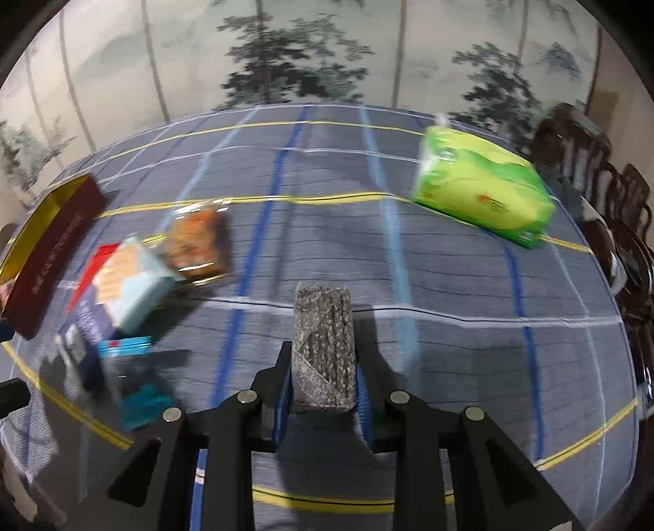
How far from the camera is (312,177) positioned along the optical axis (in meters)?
0.231

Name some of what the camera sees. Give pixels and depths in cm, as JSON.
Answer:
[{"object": "grey speckled snack bar", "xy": [324, 347], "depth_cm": 10.0}, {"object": "green tissue pack", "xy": [482, 192], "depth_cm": 16.7}]

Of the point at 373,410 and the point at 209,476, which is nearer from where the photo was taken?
the point at 209,476

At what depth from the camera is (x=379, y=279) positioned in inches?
6.33

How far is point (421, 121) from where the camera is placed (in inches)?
14.50

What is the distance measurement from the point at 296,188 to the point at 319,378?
0.587ft

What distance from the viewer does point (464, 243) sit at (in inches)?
6.97

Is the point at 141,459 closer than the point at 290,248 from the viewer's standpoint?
Yes

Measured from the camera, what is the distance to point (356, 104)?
0.407 metres

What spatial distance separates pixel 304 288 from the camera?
117 mm

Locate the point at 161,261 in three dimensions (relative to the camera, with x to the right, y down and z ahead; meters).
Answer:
(-0.099, -0.013, 0.132)

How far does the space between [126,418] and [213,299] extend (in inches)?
4.02

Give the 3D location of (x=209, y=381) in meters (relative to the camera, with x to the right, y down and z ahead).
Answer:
(-0.063, 0.056, 0.124)

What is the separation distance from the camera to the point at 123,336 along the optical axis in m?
0.115

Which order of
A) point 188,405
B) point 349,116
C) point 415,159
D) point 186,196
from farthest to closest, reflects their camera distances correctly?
point 349,116 > point 415,159 > point 186,196 > point 188,405

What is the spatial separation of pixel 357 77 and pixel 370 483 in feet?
3.432

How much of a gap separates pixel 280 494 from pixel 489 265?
20.7 cm

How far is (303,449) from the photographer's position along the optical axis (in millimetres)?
104
